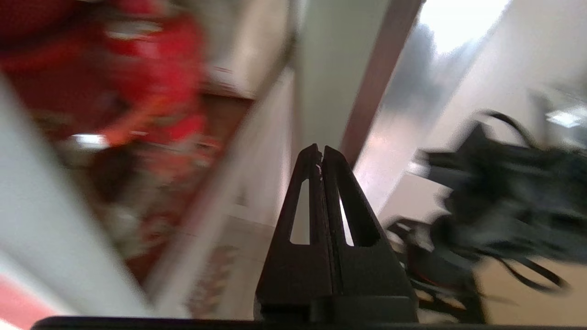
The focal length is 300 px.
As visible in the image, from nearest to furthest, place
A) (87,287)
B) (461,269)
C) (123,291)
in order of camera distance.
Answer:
1. (87,287)
2. (123,291)
3. (461,269)

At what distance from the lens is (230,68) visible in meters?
0.440

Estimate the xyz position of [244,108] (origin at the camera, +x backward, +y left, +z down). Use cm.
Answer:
(-53.3, 8.7, -10.6)

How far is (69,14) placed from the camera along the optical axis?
0.289 metres

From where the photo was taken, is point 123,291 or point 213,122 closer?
point 123,291

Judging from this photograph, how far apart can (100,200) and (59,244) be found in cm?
20.9

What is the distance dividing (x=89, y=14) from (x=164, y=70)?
8.2 centimetres

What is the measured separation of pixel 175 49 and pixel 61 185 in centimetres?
21.1

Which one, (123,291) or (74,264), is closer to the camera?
(74,264)

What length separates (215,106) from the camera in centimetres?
52.3

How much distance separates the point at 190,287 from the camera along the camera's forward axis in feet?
1.328

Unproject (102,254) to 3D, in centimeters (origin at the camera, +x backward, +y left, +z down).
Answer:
(-20.4, 13.2, 6.0)

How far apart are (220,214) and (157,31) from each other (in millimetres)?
273

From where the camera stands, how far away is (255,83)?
53.8cm

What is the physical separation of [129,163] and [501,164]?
429 mm

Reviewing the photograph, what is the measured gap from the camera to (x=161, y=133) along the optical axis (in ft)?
1.225

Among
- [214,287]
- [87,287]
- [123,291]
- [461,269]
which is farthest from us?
[214,287]

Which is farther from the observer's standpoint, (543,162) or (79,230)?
(543,162)

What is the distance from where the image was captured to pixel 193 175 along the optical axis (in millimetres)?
435

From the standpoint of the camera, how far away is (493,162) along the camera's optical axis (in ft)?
0.942

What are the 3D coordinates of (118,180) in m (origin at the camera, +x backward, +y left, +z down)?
(-0.379, 0.223, 0.017)

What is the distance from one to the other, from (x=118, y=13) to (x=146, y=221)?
0.237 metres

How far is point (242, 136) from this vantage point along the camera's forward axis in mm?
499
